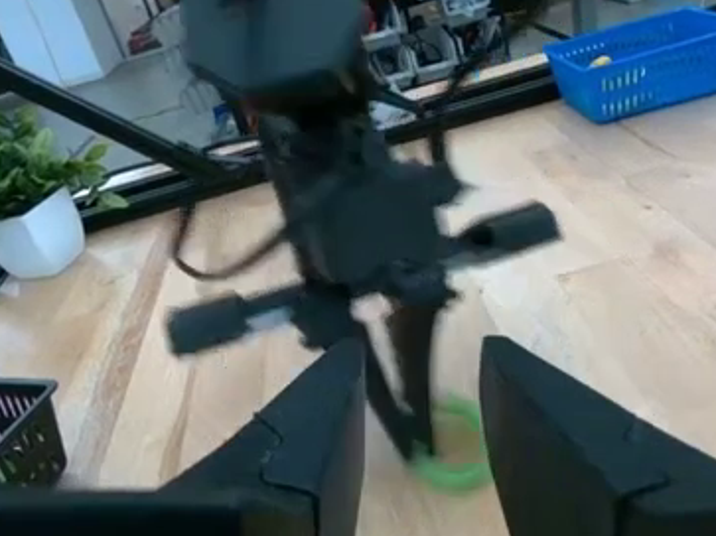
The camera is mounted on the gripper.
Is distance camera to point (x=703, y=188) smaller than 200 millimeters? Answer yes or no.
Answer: No
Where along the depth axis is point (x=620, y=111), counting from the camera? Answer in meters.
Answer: The camera is 0.567 meters from point (x=620, y=111).
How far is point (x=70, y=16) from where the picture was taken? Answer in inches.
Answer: It's about 176.4 inches away.
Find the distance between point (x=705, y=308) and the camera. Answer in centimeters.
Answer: Looks like 33.6 centimeters.
